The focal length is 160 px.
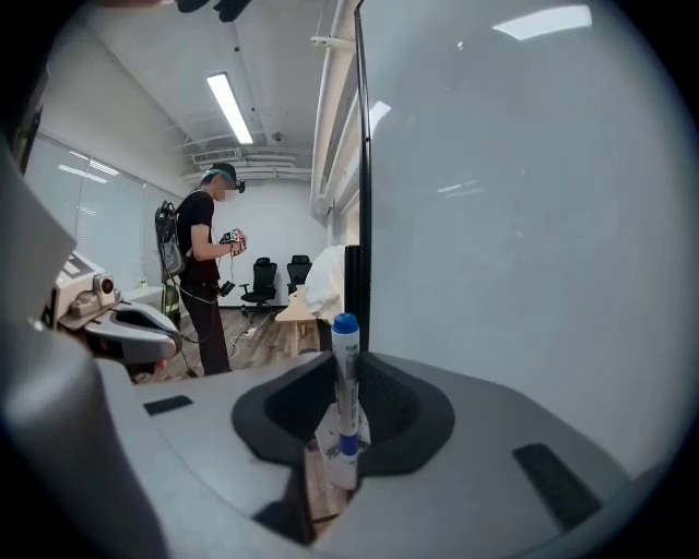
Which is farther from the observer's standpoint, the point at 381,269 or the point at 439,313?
the point at 381,269

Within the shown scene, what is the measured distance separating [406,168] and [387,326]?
129mm

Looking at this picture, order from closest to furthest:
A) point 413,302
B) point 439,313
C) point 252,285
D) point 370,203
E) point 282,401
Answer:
point 282,401
point 439,313
point 413,302
point 370,203
point 252,285

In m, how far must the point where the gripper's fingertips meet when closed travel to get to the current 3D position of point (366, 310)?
0.072

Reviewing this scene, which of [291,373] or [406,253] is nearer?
[291,373]

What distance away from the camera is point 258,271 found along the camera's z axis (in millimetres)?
2829

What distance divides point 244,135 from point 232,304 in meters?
2.924

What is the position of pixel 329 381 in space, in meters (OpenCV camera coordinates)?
(-0.014, 0.071, 0.099)

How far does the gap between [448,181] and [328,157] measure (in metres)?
1.800

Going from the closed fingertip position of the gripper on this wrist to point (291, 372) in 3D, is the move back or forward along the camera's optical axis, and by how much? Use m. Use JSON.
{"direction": "back", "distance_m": 0.030}

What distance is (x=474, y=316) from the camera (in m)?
0.069

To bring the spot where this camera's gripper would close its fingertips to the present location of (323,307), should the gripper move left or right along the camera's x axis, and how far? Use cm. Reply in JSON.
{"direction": "left", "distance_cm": 12.5}

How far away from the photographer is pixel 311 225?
307.9 centimetres

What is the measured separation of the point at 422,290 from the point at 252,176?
355.1cm

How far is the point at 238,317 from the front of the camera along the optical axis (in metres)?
2.689

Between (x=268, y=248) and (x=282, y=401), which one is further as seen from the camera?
(x=268, y=248)

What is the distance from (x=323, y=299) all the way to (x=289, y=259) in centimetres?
251.2

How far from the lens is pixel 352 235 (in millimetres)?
2354

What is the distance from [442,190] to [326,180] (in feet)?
7.546

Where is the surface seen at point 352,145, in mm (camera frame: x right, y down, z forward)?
(15, -989, 1077)

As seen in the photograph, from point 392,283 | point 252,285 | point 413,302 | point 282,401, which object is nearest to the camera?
point 282,401

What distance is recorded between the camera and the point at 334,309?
2.689 ft

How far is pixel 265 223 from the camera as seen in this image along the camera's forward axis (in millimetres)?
2890

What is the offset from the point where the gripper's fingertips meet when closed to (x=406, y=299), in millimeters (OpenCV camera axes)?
(48, -35, 10)

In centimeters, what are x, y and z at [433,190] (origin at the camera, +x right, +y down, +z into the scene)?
(5.0, -5.1, 8.7)

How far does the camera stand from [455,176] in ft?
0.235

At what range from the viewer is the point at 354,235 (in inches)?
92.87
